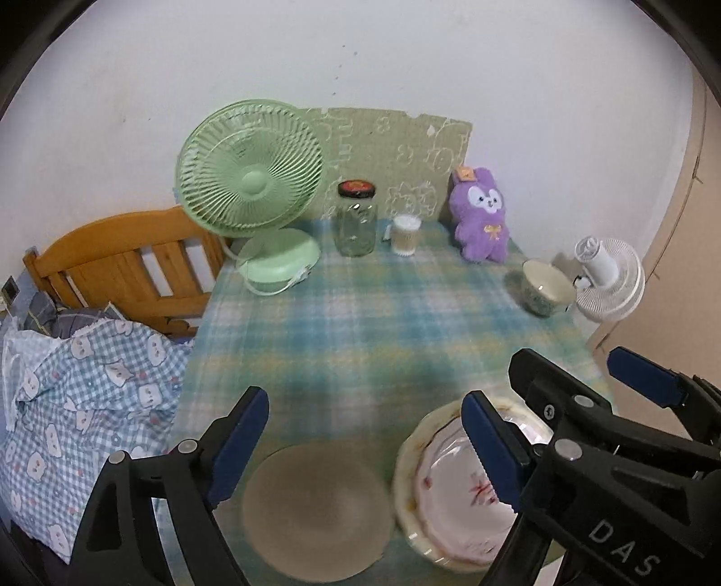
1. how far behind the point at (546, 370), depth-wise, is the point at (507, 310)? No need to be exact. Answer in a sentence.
Relative to the camera, the point at (507, 310) is deeper than the point at (546, 370) by 38 cm.
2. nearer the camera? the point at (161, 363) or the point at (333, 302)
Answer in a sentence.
Looking at the point at (161, 363) and the point at (333, 302), the camera sits closer to the point at (333, 302).
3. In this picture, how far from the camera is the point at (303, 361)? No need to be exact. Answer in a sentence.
The point at (303, 361) appears at a camera distance of 37 cm.
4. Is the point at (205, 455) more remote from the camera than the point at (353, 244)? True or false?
False
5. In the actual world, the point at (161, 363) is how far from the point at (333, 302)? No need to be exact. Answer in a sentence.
A string stretched from the point at (161, 363) to the point at (333, 302) would measure 56 cm.
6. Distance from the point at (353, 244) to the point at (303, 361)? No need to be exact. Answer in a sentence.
The real-world distance between the point at (303, 361) and the point at (353, 244) is approximately 26 cm.
